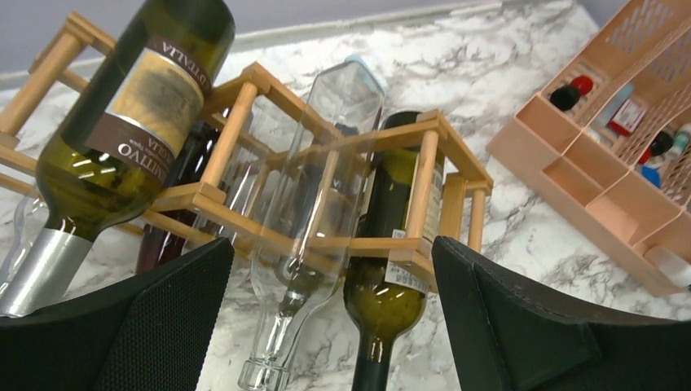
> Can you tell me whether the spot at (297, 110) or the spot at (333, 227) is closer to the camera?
The nearer one is the spot at (333, 227).
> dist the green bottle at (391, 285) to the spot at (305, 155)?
Straight line: 12.7 centimeters.
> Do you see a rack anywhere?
yes
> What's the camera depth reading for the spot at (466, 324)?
Roughly 11.2 centimeters from the viewpoint.
